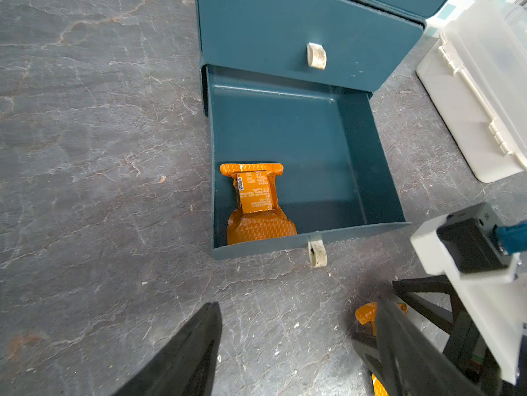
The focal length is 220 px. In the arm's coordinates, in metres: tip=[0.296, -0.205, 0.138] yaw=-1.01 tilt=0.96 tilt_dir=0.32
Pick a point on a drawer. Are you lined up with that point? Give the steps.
Drawer: pixel (255, 35)
Spot straight below the gripper: (250, 311)
Gap right in the picture ≈ -0.029 m (as if seen from straight overhead; perspective puts the point's pixel right of the landing spot)
Gap up in the picture ≈ 0.183 m
Picture right, in the arm's axes = (cos(yaw), sin(yaw)) = (cos(-1.01), sin(-1.01)) = (0.532, -0.847)
Picture up, in the arm's axes = (-sin(yaw), cos(yaw)) = (0.847, 0.532)
Move = gap right × picture right + gap up × picture up = -0.029 × (0.532, -0.847) + 0.183 × (0.847, 0.532) = (0.140, 0.122) m
Goal = tip + move = (0.296, -0.205) + (0.140, 0.122) = (0.436, -0.083) m
Length of the move = √(0.140² + 0.122²) = 0.186 m
Lined up (within 0.02 m)? 0.186 ≥ 0.02, so no
